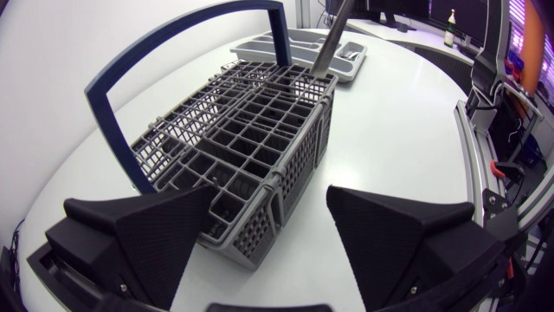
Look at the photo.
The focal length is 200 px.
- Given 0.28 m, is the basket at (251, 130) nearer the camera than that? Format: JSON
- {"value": true}
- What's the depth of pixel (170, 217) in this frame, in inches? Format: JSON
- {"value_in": 2.5}
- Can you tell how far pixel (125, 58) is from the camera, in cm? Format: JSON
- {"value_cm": 7.5}
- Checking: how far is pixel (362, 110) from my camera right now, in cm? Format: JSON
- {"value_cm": 35.5}
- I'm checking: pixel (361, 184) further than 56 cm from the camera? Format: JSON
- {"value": false}
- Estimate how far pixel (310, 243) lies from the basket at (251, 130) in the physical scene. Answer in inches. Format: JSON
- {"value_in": 5.6}
